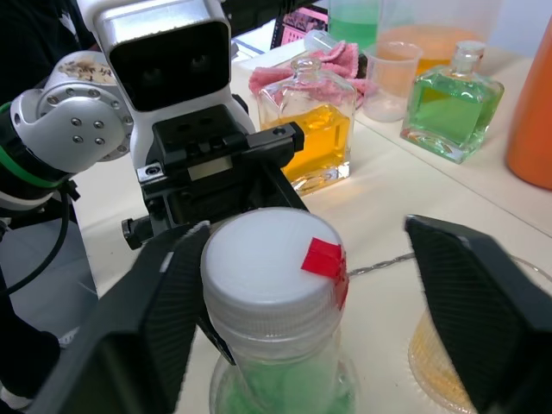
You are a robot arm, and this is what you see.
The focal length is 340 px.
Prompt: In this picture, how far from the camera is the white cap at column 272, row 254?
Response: Roughly 0.089 metres.

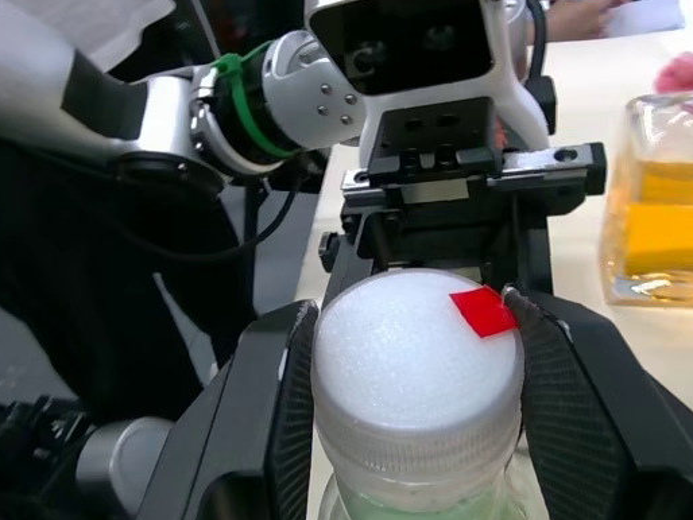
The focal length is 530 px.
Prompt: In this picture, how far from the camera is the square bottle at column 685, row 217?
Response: Roughly 0.277 metres.

